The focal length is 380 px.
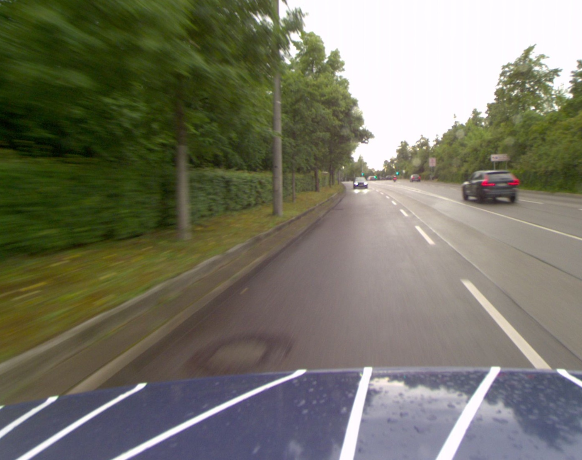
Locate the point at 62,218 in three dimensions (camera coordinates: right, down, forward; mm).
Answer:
(-2883, -203, 5737)

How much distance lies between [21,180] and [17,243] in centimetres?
77

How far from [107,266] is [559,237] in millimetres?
9367

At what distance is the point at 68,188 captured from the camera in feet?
19.5

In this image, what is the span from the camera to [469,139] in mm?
48763

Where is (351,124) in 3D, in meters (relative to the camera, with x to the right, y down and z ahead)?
(4.44, -7.45, 25.78)

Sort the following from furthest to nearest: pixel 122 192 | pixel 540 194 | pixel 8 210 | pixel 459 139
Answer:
pixel 459 139 > pixel 540 194 > pixel 122 192 > pixel 8 210

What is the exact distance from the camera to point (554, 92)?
26.0 m

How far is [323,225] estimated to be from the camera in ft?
43.9

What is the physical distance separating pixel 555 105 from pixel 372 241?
27837 mm

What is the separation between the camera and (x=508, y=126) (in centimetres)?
3341

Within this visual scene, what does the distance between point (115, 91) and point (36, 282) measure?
3.27 meters

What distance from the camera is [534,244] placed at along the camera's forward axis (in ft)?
25.3

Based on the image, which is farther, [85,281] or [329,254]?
[329,254]

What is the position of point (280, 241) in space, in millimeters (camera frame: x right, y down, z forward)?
(-147, 257, 9561)

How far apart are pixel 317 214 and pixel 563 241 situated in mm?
9424

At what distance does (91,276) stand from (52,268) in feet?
1.86

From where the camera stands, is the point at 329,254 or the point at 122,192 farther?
the point at 329,254

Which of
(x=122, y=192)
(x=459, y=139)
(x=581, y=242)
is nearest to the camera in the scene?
(x=122, y=192)

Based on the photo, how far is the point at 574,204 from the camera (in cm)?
1468

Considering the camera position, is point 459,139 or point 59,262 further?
point 459,139

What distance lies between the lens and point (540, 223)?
10.5m

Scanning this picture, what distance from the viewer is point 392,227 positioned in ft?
39.0
